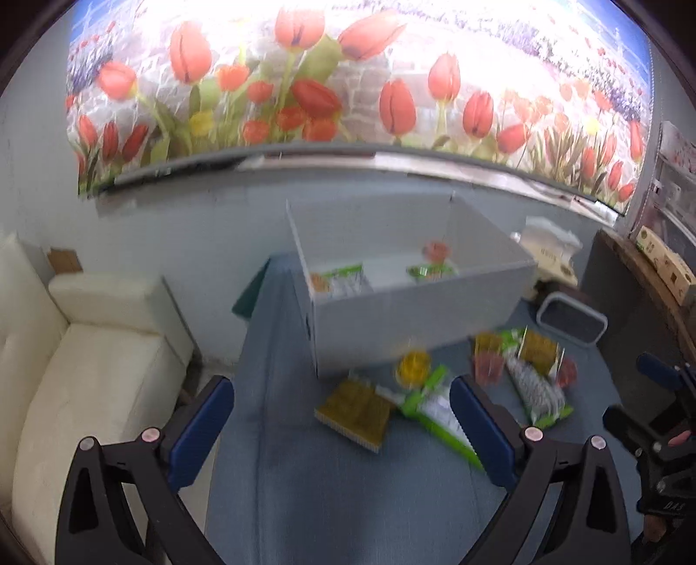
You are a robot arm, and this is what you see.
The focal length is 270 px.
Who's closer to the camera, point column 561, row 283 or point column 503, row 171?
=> Point column 561, row 283 is nearer the lens.
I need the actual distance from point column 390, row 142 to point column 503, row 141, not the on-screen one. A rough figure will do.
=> Somewhere around 215 millimetres.
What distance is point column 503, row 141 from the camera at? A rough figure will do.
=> The depth is 355 millimetres.
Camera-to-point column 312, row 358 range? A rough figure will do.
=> Maybe 289 millimetres.
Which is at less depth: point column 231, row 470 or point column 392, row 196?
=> Point column 231, row 470 is closer.
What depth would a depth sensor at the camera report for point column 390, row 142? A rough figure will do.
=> I'd estimate 376 millimetres.
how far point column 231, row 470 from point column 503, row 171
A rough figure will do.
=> About 605 millimetres, straight-line.
